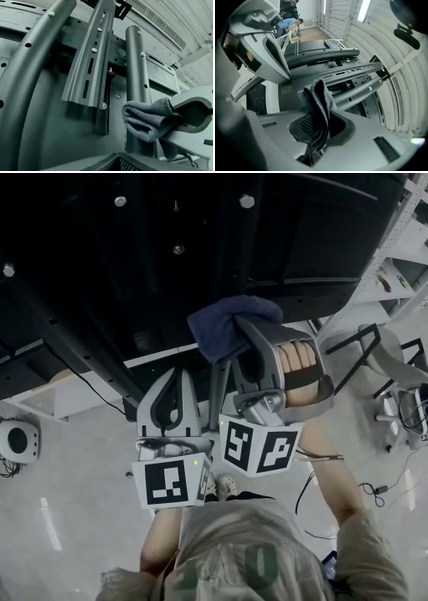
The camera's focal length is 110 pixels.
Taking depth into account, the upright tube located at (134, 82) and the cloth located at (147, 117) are 11.0cm apart.
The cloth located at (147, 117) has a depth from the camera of 12.4cm.
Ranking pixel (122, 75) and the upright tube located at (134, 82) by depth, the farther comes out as pixel (122, 75).
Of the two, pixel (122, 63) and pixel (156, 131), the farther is pixel (122, 63).
